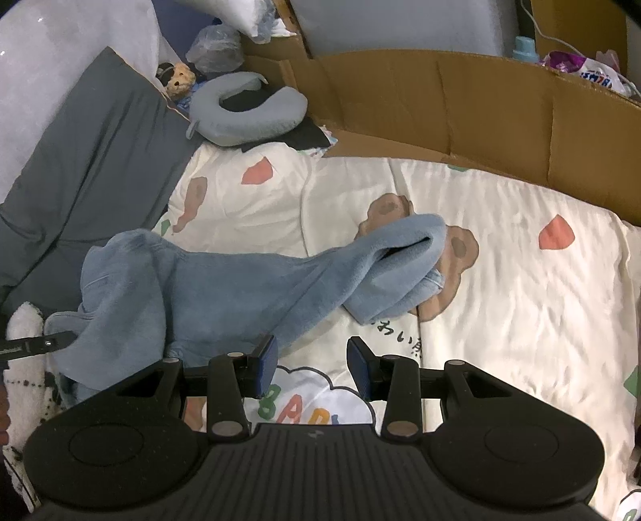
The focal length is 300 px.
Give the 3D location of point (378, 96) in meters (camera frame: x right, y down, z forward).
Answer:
(0.126, -0.375, 0.551)

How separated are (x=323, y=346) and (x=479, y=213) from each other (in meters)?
0.303

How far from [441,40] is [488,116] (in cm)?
16.7

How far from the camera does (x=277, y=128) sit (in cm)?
61.2

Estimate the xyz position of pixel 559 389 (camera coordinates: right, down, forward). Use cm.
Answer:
(26.1, 12.9, 22.5)

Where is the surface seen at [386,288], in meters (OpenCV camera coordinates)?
(0.074, 0.020, 0.328)

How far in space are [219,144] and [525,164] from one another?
655 mm

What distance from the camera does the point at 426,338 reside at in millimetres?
323

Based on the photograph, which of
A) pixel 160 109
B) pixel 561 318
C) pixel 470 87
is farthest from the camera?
pixel 160 109

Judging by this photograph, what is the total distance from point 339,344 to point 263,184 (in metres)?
0.373

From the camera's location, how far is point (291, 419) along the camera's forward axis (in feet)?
1.036

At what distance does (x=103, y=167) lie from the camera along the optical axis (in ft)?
1.773

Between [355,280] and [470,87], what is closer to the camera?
[355,280]

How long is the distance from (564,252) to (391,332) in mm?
276

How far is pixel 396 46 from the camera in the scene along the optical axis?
444 millimetres

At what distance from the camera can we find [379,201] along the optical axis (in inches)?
18.90

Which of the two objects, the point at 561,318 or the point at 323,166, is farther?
the point at 323,166

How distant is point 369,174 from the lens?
530mm

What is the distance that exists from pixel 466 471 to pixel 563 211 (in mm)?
481

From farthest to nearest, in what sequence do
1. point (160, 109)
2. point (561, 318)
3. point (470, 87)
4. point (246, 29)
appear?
point (160, 109) → point (246, 29) → point (470, 87) → point (561, 318)

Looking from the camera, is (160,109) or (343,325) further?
(160,109)

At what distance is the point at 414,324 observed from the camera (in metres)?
0.340

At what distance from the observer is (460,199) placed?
429mm
